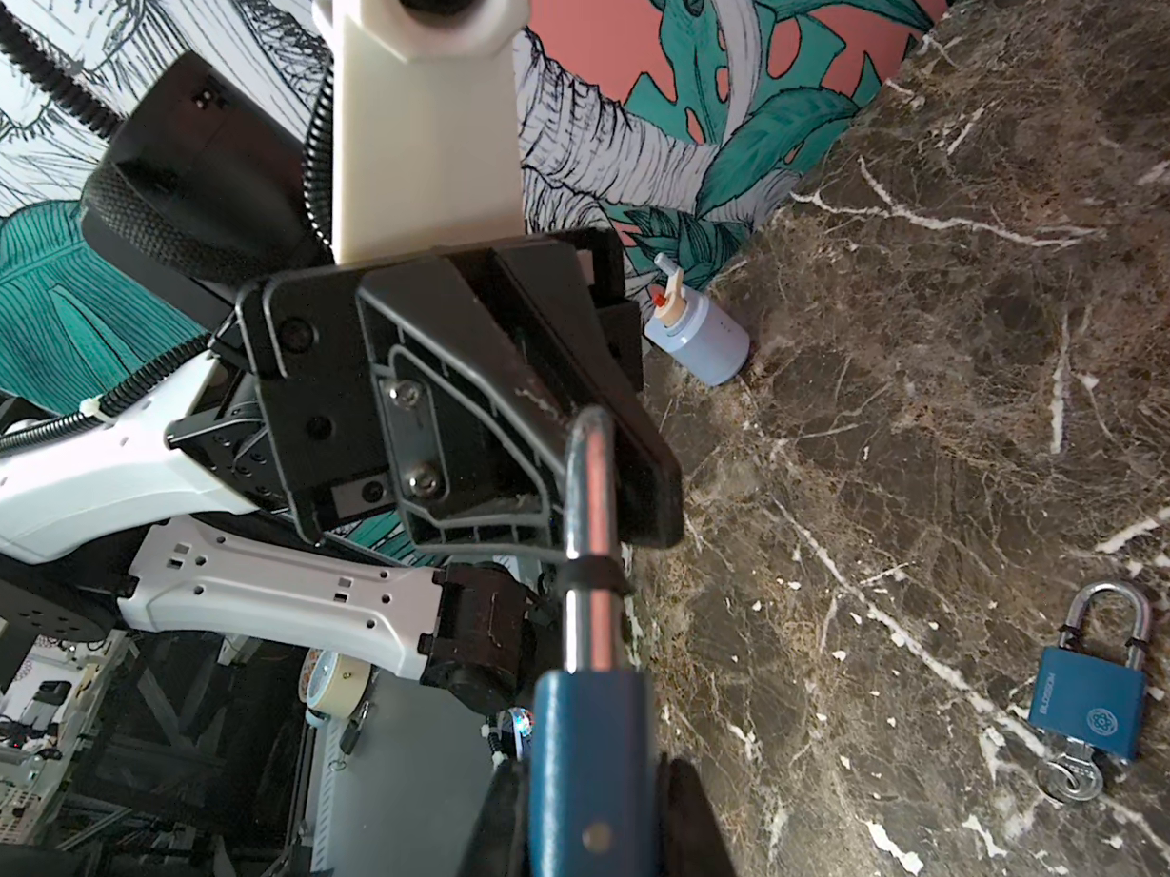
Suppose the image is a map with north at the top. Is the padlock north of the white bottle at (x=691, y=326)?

no

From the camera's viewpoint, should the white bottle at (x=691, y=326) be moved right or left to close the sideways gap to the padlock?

right

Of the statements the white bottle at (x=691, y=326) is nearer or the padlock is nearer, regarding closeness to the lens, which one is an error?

the white bottle is nearer

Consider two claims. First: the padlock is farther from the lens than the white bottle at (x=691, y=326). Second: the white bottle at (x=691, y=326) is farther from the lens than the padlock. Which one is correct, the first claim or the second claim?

the second claim

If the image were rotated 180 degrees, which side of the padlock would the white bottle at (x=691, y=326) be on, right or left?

right

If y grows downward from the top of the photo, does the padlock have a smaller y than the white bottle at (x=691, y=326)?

no

